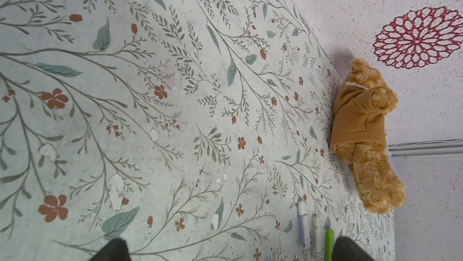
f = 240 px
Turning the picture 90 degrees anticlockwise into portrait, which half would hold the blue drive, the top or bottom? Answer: top
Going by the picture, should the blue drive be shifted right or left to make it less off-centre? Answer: left
